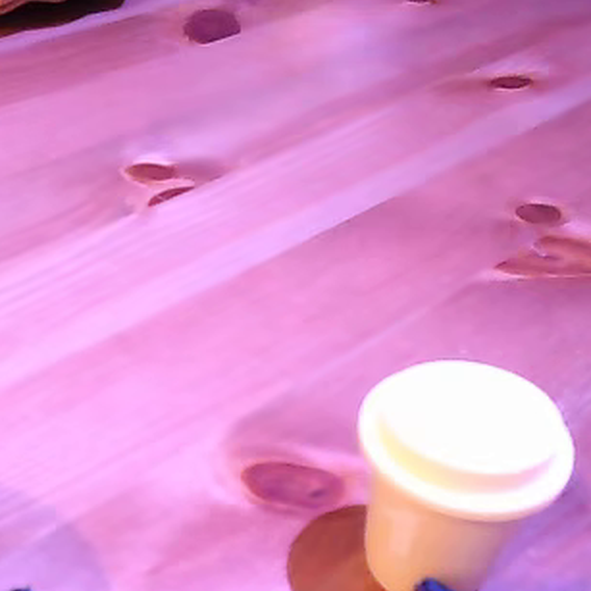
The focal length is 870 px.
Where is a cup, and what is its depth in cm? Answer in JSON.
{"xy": [468, 445], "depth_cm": 14.9}
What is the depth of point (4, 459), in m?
0.201
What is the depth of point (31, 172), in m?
0.300
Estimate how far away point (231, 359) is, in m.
0.229
